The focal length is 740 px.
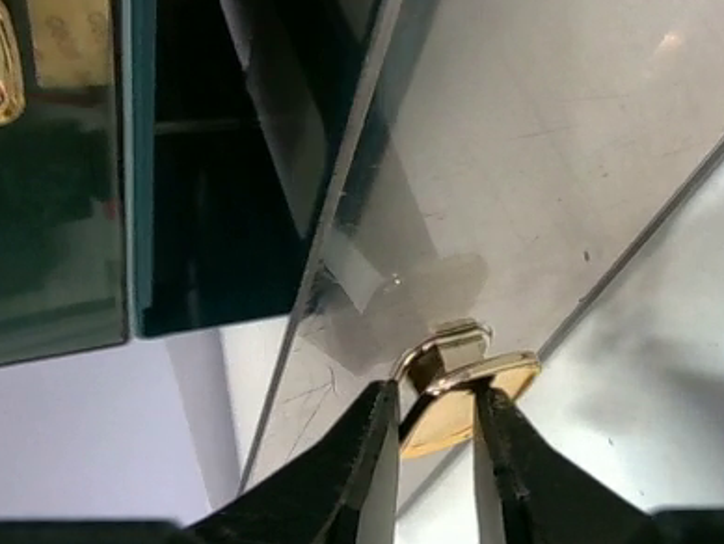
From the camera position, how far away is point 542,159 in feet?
0.583

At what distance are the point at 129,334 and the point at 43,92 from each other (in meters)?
0.137

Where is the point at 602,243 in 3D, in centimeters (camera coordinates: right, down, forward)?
(5.4, -0.7, 16.1)

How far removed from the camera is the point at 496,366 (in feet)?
0.480

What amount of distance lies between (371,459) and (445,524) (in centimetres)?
16.6

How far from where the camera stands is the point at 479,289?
0.691ft

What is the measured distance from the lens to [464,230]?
0.708 ft

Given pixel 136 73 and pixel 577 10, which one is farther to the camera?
pixel 136 73

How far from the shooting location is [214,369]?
2.076 feet

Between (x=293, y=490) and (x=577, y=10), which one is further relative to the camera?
(x=577, y=10)

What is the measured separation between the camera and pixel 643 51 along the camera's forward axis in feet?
0.470

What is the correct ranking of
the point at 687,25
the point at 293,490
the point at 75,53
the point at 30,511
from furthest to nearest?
the point at 30,511 → the point at 75,53 → the point at 687,25 → the point at 293,490

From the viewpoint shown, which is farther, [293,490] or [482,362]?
[482,362]

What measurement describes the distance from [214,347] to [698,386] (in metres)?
0.530

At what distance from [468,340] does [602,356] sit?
3.9 cm

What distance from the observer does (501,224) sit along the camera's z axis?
0.197 m

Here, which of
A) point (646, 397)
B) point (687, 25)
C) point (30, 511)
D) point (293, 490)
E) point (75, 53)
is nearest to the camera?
point (293, 490)

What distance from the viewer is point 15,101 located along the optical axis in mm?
196

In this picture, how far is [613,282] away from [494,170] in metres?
0.053

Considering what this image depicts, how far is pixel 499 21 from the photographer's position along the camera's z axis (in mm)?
188

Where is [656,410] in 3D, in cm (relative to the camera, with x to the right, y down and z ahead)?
(6.3, 3.0, 15.0)

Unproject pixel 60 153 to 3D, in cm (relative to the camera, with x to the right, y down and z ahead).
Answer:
(-8.7, -3.4, 22.3)

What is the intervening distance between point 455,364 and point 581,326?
4.5 centimetres
